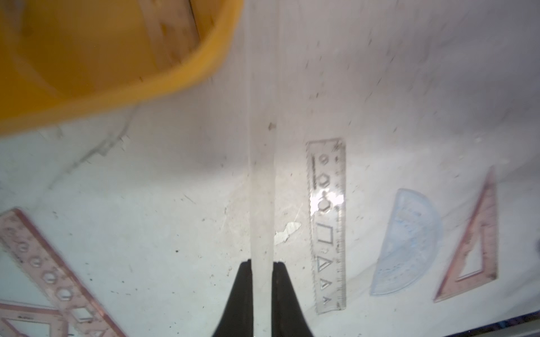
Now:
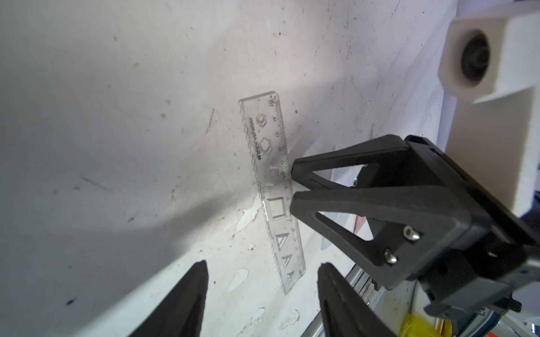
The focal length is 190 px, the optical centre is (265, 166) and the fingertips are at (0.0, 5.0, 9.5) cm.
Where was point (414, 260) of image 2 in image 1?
out of view
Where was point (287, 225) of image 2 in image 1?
[332, 253]
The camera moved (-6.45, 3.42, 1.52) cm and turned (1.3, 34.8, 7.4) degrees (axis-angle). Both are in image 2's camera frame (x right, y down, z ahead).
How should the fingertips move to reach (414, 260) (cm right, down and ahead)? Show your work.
Match in image 1: out of view, so can't triangulate
Depth ~ 10.7 cm
Right of the camera ~ 8.4 cm
Down from the camera ~ 5.0 cm
Offset = (right, down, depth) - fingertips = (8.4, 5.0, 10.7) - (0.0, 5.0, 9.5) = (8.4, 0.0, 1.2) cm
Between the fingers? no
